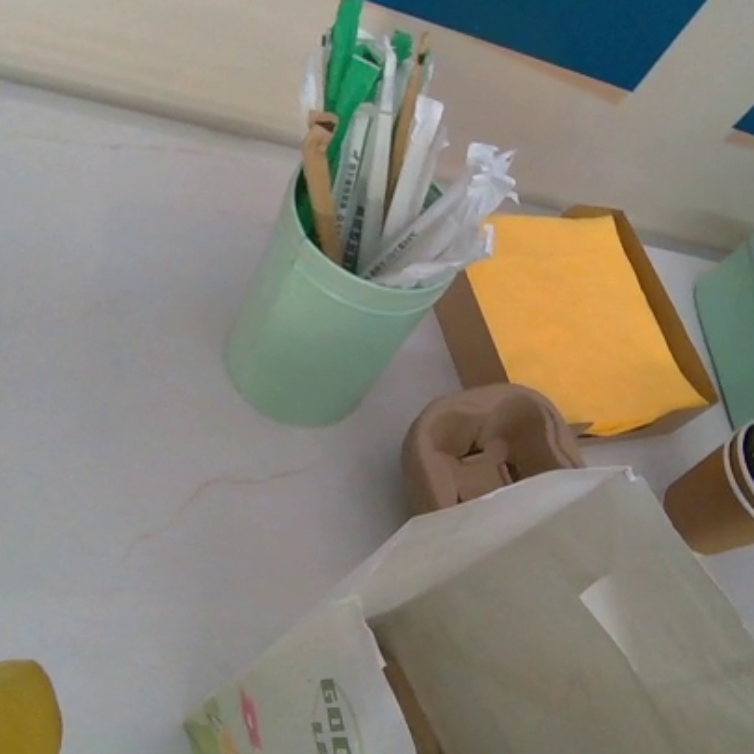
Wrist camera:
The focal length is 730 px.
- Figure out the distance from the fingertips to the bag at pixel (632, 687). [millimeters]
- About 198 mm from the bag at pixel (632, 687).
